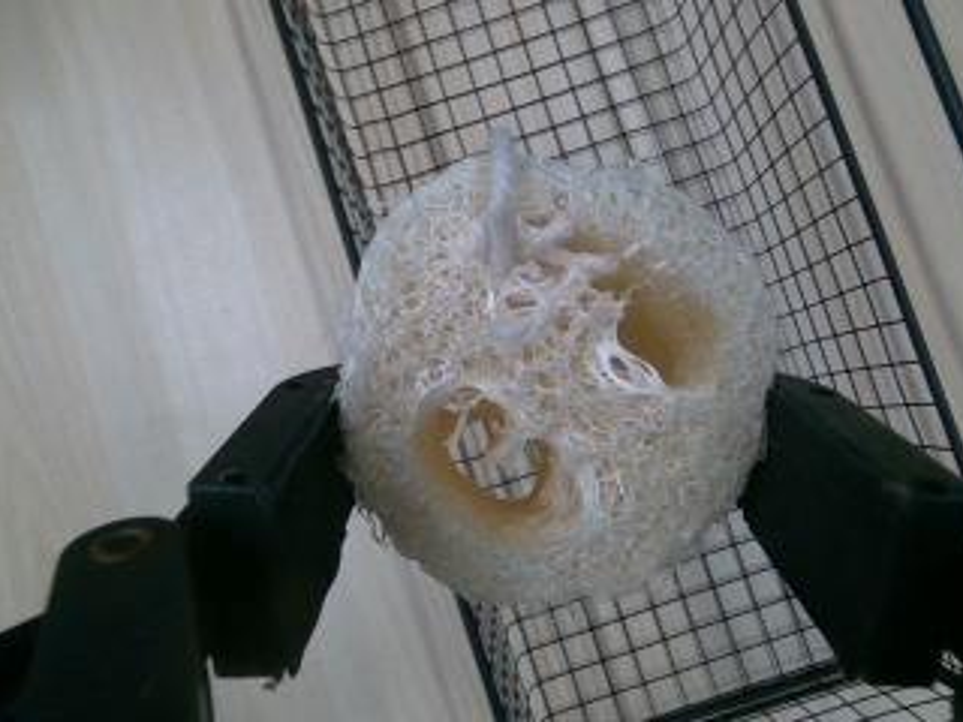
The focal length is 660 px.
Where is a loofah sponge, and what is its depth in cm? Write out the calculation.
Position in the image: (561, 341)
Edge pixels: (510, 600), (597, 172)
Size in pixels = √((597 − 510)² + (600 − 172)²) = 437 px
Physical size ≈ 5.7 cm
Distance = focal length × physical size ÷ size in pixels = 660 × 5.7 ÷ 437 = 8.6 cm
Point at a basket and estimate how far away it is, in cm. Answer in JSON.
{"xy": [672, 85], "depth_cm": 26.9}
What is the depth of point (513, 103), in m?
0.272
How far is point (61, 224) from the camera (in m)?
0.275
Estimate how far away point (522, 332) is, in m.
0.082
